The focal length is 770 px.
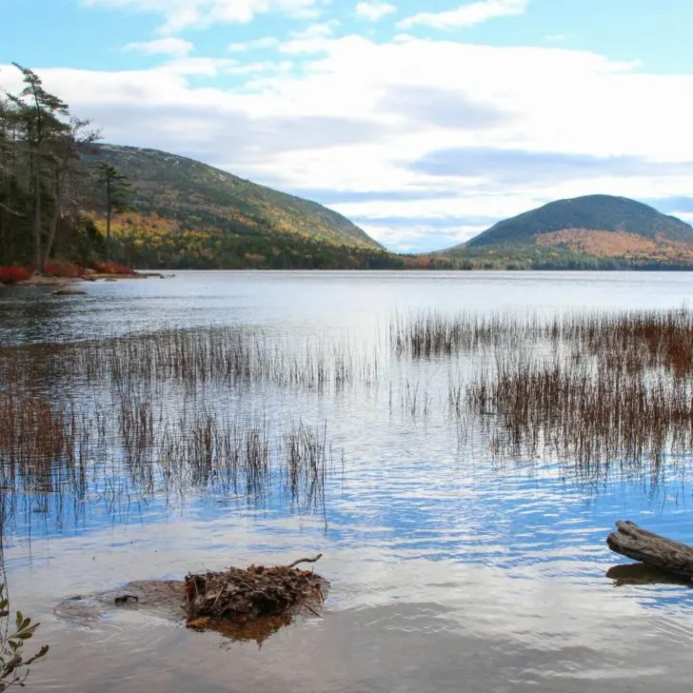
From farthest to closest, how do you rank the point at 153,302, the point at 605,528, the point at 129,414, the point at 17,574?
the point at 153,302 > the point at 129,414 > the point at 605,528 > the point at 17,574

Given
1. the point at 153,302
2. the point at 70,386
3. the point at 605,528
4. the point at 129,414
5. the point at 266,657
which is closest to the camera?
the point at 266,657

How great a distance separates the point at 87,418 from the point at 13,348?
11.2 m

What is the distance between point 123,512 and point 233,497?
130cm

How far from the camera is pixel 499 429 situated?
1318 centimetres

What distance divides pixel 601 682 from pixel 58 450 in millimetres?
8241

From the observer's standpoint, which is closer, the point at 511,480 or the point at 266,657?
the point at 266,657

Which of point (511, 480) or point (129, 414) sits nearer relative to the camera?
point (511, 480)

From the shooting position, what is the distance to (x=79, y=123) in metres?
66.8

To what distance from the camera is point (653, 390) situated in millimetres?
14477

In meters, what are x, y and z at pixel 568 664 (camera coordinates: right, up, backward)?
(1.54, -2.20, -5.35)

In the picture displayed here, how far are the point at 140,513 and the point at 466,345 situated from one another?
1850 centimetres

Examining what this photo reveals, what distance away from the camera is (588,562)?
23.5ft

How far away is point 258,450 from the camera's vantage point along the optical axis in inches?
424

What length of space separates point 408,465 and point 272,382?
316 inches

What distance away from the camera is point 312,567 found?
6.91 m

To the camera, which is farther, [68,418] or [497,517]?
[68,418]

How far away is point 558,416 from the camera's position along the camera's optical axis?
13.7 m

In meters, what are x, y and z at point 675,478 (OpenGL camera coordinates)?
(4.28, -1.71, -10.05)

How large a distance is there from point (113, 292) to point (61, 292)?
7116 millimetres

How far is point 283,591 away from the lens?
6109 mm

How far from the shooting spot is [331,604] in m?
6.21

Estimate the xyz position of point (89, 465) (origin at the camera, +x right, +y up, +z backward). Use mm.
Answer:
(-3488, -1624, -10508)
